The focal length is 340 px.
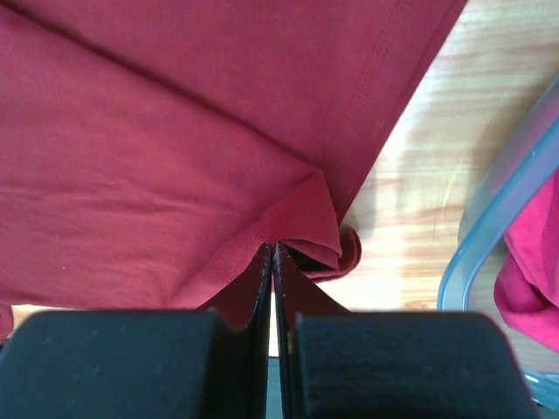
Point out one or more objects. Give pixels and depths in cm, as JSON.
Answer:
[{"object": "maroon cloth", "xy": [158, 157], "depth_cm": 23.0}, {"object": "pink cloth", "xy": [534, 279], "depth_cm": 19.4}]

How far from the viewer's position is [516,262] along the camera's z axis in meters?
0.200

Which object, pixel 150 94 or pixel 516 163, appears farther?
pixel 150 94

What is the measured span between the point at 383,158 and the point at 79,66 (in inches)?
7.71

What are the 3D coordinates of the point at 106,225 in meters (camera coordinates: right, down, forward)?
(-0.136, 0.014, 0.270)

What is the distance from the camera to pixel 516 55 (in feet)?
0.561

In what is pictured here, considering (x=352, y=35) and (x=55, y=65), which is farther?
(x=55, y=65)

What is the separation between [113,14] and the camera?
0.619 feet

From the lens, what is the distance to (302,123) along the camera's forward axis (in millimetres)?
206

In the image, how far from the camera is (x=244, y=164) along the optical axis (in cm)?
22.2

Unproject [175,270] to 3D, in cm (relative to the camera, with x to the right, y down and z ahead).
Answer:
(-8.3, 5.2, 28.3)

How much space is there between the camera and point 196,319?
0.034 metres

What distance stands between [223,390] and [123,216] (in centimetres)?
24.3

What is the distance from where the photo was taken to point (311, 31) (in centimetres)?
17.8

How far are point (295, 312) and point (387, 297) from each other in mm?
214

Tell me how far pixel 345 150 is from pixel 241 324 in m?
0.161

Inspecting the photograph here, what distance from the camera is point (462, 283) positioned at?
156mm

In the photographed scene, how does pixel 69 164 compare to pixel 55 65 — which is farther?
pixel 69 164
